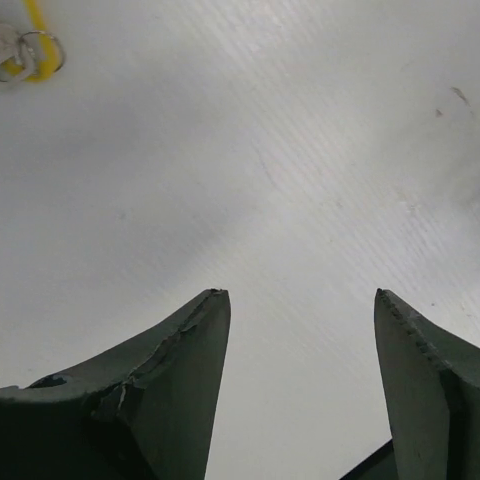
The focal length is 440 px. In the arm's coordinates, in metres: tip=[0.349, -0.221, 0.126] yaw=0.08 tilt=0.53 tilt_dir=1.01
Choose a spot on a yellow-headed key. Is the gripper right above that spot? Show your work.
Yellow-headed key: at (10, 45)
Where the gripper would land: (240, 197)
Error right in the picture ≈ -0.090 m
Error up in the picture ≈ 0.078 m
Picture right, in the arm's axes = (cos(yaw), sin(yaw)) = (cos(0.08), sin(0.08)) = (0.997, 0.080)
Picture up, in the arm's axes = (-sin(yaw), cos(yaw)) = (-0.080, 0.997)
Move = error right * picture right + error up * picture up = -0.090 * (0.997, 0.080) + 0.078 * (-0.080, 0.997) = (-0.096, 0.071) m
Goal = tip + move = (0.349, -0.221) + (-0.096, 0.071) = (0.253, -0.150) m
Length of the move = sqrt((-0.096)^2 + 0.071^2) = 0.119 m
Lined up (within 0.02 m)? 0.119 >= 0.02, so no
